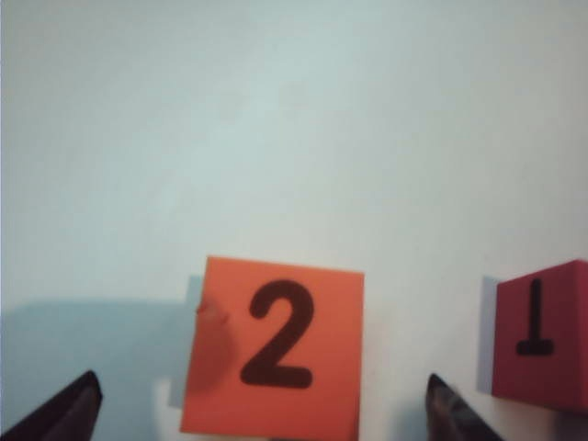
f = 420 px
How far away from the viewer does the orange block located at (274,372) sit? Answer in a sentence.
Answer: The camera depth at the orange block located at (274,372) is 11.9 centimetres.
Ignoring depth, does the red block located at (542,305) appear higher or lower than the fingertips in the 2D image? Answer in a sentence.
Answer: In the 2D image, the red block located at (542,305) appears higher than the fingertips.
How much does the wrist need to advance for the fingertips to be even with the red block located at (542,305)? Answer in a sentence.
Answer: The along-axis distance from the fingertips to the red block located at (542,305) works out to 6.1 centimetres.
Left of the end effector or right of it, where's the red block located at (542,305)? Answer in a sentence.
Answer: In the photo, the red block located at (542,305) is found to the right of the gripper.
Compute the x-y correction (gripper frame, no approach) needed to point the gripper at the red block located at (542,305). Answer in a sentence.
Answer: Aligning the claw with the red block located at (542,305) in gripper coordinates takes 10.1 centimetres right and 2.7 centimetres down.
